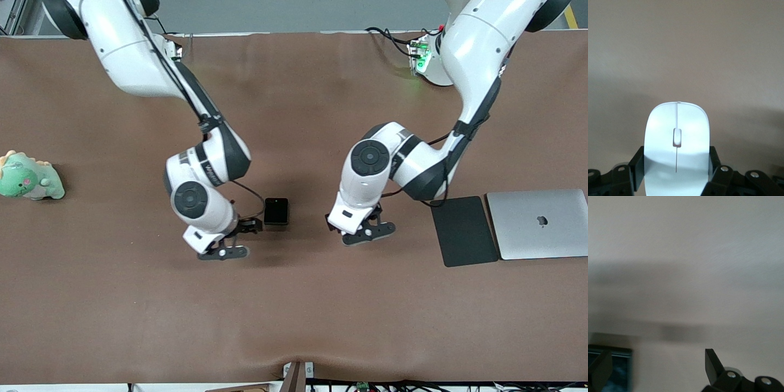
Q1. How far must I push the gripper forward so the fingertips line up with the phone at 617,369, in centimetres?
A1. about 5.2 cm

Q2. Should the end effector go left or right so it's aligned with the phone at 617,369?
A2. left

